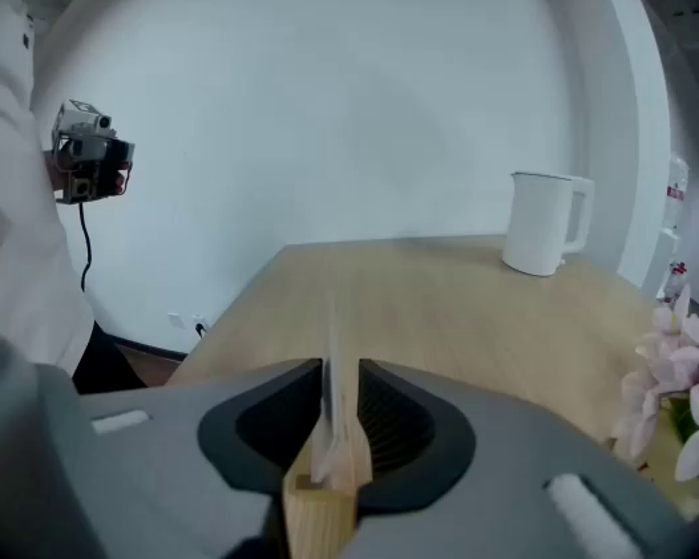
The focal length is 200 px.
| dist the point at (180, 145) to the point at (489, 191) (centimetres) | 110 |
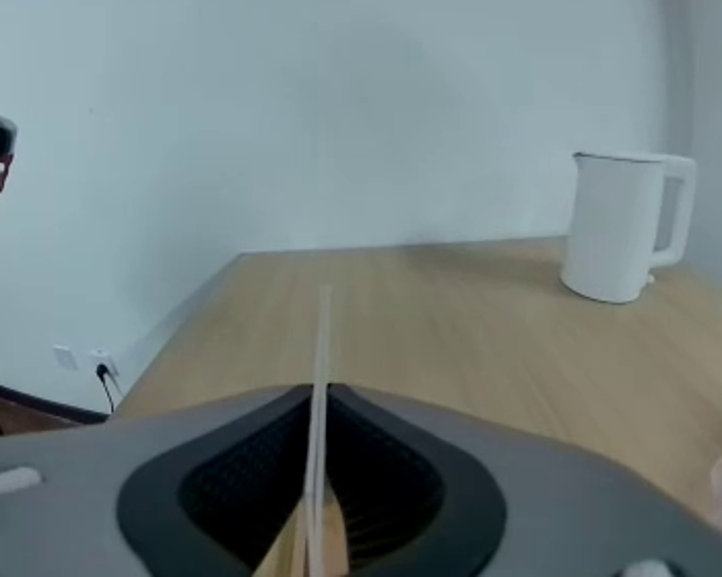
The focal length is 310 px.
| dist the point at (180, 233) to the point at (124, 345) (centimetres) | 45 |
